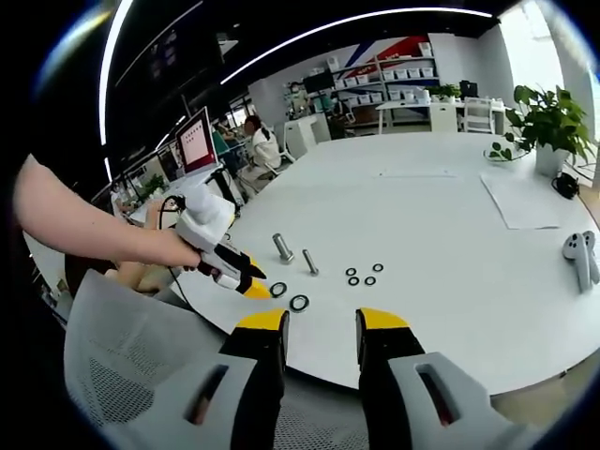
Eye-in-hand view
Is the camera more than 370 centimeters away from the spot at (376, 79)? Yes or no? Yes.
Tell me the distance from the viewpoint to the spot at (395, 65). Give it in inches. ~161.8 inches.
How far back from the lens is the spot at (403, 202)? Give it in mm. ~464 millimeters.
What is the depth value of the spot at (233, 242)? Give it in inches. ~21.8 inches.
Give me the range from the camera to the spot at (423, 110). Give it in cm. ~405.9 centimeters.
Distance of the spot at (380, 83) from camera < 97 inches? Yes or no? No.
